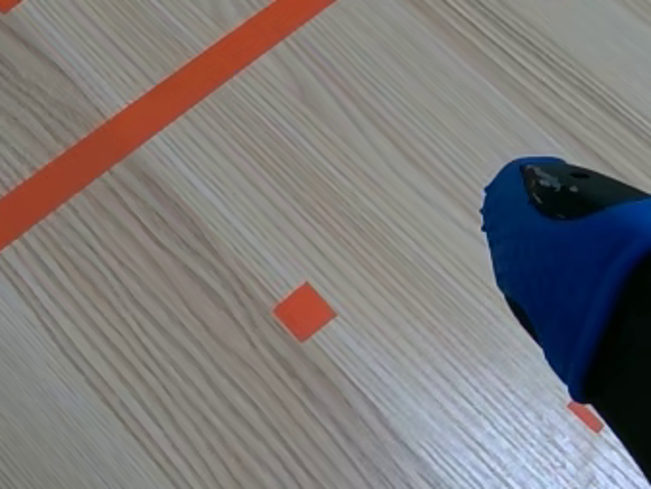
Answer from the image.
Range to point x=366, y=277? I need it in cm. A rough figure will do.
34 cm
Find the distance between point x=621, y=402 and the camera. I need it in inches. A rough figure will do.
4 in
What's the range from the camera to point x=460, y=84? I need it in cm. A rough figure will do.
38 cm
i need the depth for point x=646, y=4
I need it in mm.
411 mm
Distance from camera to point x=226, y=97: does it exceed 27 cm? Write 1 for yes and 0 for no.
1
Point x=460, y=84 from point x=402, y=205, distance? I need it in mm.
74 mm
